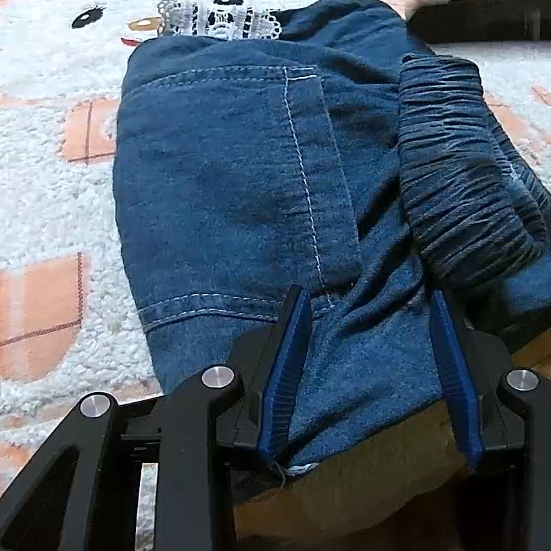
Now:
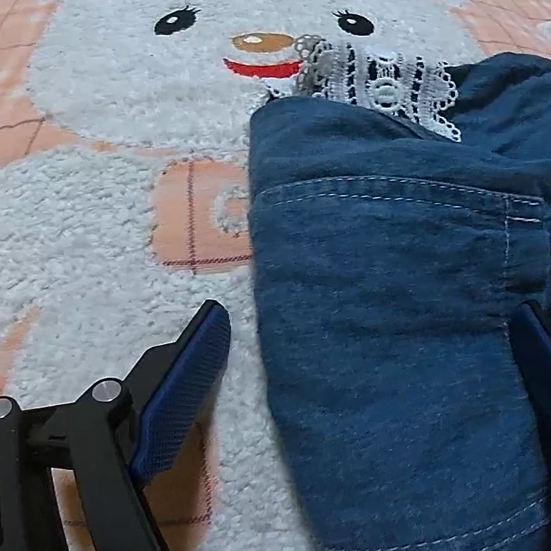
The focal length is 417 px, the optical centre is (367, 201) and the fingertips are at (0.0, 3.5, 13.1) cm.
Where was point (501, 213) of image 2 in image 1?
[281, 77]
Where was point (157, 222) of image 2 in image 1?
[65, 138]
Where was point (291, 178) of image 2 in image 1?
[138, 84]
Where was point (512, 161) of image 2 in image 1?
[293, 48]
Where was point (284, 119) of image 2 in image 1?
[142, 53]
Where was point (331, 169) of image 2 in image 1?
[162, 73]
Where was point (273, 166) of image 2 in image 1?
[130, 81]
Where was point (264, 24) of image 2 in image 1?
[153, 11]
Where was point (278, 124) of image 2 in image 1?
[138, 57]
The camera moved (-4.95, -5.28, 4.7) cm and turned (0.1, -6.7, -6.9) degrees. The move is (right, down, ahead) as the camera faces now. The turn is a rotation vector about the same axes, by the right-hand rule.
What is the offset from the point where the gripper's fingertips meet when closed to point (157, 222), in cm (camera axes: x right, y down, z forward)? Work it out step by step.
Same point in image 1: (65, 138)
Lens distortion: too large to triangulate
Depth ≈ 13.0 cm
Right of the camera ≈ -7.2 cm
Down from the camera ≈ 0.7 cm
From the fingertips = (right, down, depth) - fingertips = (-7.2, 0.7, 13.0) - (0.0, 3.5, 13.1) = (-7.2, -2.8, -0.1) cm
Between the fingers? no
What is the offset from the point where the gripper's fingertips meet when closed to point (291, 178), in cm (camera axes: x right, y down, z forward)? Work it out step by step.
Same point in image 1: (138, 84)
Lens distortion: too large to triangulate
Depth ≈ 11.5 cm
Right of the camera = (x - centre x) * depth / focal length = (291 - 367) * 11.5 / 417 = -2.1 cm
Down from the camera = (y - centre y) * depth / focal length = (178 - 201) * 11.5 / 417 = -0.6 cm
From the fingertips = (right, down, depth) - fingertips = (-2.1, -0.6, 11.5) - (0.0, 3.5, 13.1) = (-2.1, -4.1, -1.6) cm
Between the fingers? no
